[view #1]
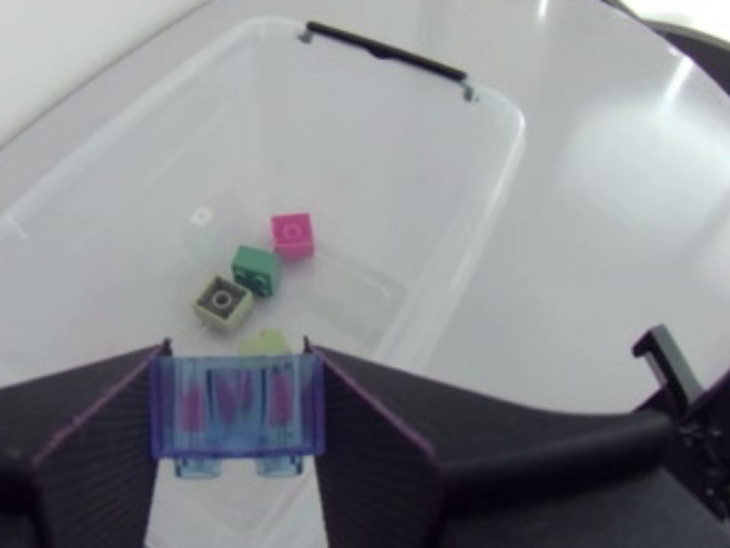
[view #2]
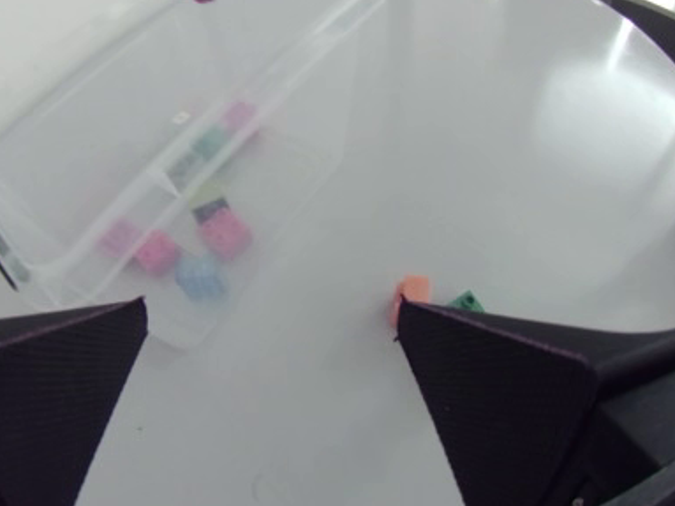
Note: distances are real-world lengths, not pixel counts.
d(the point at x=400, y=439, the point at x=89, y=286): 219 mm
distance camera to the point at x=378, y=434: 255 mm
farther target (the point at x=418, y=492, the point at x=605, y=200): The point at x=605, y=200
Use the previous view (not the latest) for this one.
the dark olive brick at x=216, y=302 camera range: 348 mm
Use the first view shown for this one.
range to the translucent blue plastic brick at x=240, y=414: 88 mm
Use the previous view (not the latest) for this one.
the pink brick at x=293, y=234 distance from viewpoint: 386 mm
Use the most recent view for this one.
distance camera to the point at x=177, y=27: 286 mm
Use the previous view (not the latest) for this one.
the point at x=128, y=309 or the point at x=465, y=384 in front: The point at x=128, y=309
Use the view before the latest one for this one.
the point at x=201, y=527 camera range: 282 mm
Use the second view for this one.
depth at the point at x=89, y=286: 126 mm
